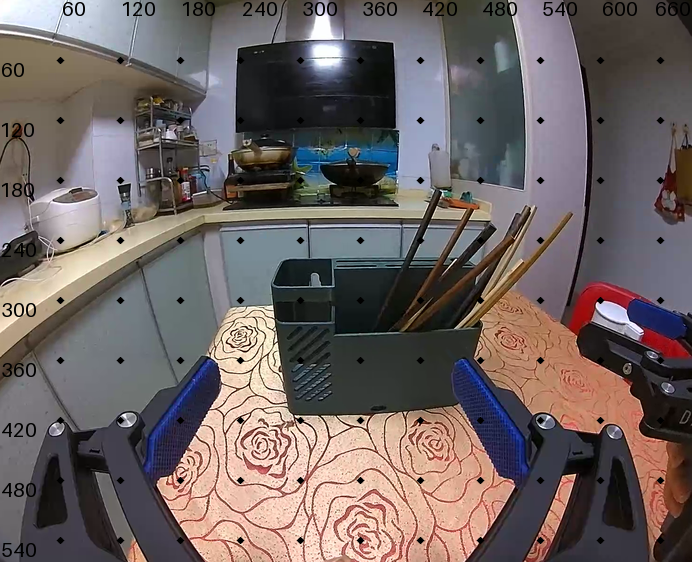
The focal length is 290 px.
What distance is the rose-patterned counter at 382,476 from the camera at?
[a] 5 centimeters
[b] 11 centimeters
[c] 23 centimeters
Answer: c
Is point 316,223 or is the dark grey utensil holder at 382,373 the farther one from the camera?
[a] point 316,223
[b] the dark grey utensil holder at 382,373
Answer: a
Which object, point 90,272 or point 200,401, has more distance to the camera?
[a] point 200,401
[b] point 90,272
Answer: b
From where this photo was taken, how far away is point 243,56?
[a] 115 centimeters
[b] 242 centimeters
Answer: a
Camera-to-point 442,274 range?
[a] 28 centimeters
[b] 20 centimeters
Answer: a
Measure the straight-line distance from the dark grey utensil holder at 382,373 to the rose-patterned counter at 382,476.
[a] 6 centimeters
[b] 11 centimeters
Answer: b
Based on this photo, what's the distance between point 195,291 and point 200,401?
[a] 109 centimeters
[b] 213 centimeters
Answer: a
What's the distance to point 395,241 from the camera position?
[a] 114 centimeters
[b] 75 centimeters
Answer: a
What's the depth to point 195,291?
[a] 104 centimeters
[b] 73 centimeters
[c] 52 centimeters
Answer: a
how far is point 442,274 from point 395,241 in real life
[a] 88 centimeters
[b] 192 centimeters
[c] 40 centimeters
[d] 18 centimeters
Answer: a
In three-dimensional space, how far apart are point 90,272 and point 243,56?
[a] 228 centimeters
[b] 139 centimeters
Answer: b
